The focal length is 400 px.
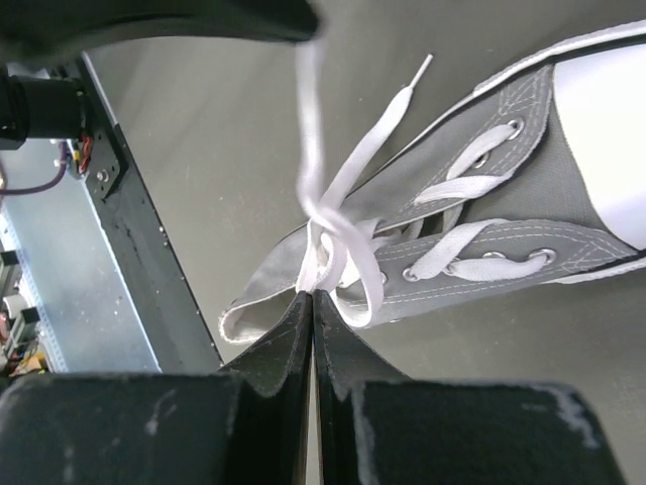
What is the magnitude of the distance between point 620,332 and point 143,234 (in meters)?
0.414

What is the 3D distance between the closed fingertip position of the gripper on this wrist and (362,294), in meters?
0.036

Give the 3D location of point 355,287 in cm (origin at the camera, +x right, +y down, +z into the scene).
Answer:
(1.5, 1.9, 17.9)

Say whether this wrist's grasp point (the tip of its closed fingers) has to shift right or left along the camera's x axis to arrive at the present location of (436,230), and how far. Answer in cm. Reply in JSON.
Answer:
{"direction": "right", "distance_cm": 5.1}

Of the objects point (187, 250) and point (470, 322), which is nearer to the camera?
point (470, 322)

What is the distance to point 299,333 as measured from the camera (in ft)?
0.329

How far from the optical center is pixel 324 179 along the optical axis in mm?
259

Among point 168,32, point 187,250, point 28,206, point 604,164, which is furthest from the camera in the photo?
point 28,206

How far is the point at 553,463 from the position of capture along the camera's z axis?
0.100 feet

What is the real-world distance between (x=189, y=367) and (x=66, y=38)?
1.189 ft

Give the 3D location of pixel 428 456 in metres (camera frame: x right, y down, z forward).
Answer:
(0.008, 0.016, 0.031)

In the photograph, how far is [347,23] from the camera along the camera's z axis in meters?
0.226

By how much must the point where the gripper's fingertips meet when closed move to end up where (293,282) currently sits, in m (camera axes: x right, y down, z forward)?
(-0.013, 0.001, 0.079)

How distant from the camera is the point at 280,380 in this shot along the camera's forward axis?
0.071 m

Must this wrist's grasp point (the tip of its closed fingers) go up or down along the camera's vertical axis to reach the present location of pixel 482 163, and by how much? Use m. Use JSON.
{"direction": "up", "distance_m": 0.053}

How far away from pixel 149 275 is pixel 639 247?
42.3 cm

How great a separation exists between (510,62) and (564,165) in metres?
0.071

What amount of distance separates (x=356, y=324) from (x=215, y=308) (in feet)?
0.740

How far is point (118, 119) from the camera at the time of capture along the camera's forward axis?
0.417m

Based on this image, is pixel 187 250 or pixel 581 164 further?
pixel 187 250

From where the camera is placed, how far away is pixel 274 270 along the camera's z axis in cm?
24.2

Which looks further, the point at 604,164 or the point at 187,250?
the point at 187,250

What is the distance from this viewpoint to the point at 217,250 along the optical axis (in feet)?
1.150

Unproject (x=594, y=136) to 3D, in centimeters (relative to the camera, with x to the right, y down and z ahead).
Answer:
(8.9, -3.6, 12.9)

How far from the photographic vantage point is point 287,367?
80mm

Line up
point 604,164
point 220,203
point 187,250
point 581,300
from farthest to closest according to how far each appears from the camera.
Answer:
point 187,250 → point 220,203 → point 581,300 → point 604,164

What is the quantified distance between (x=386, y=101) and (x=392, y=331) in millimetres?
138
